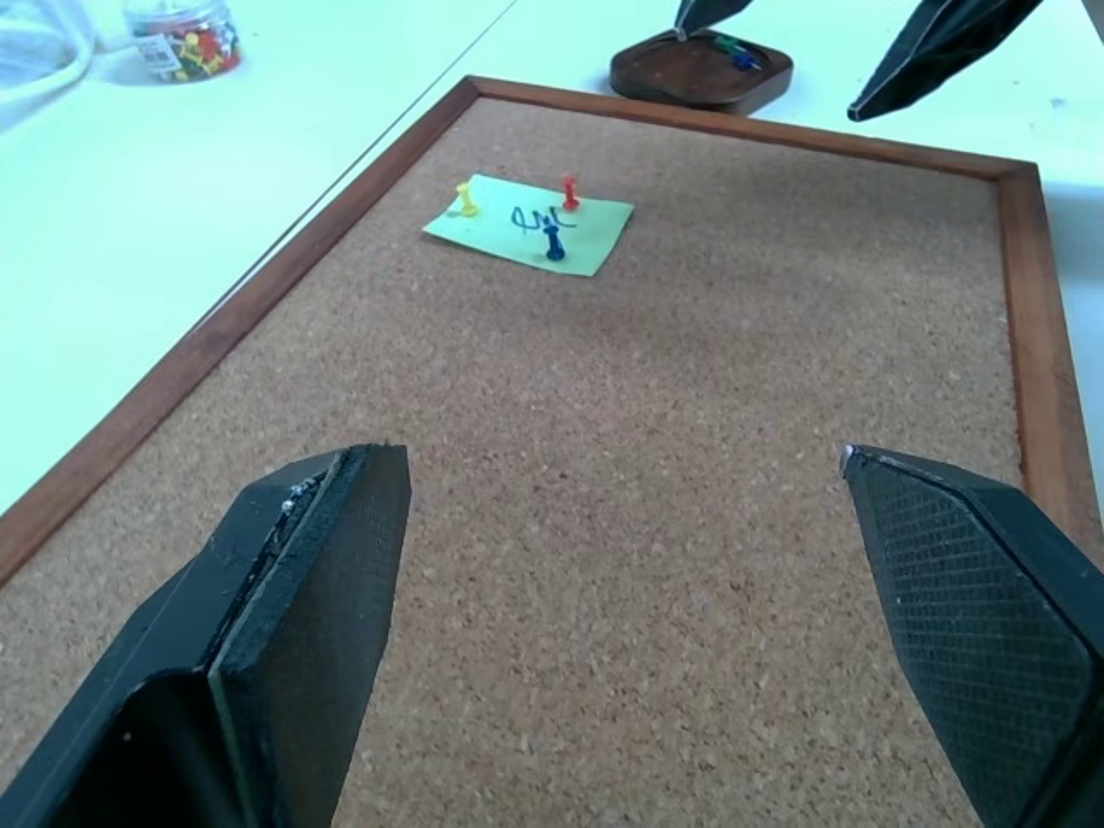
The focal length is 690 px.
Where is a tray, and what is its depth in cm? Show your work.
Location: (702, 66)
Opposite edges: (615, 57), (790, 80)
Apparent span = √((790 − 615)² + (80 − 57)²) = 177 px
Actual span ≈ 10.2 cm
Distance from the camera = focal length × actual span / apparent span = 690 × 10.2 / 177 = 39.8 cm
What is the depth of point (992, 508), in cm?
7.3
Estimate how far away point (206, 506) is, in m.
0.203
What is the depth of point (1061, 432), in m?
0.213
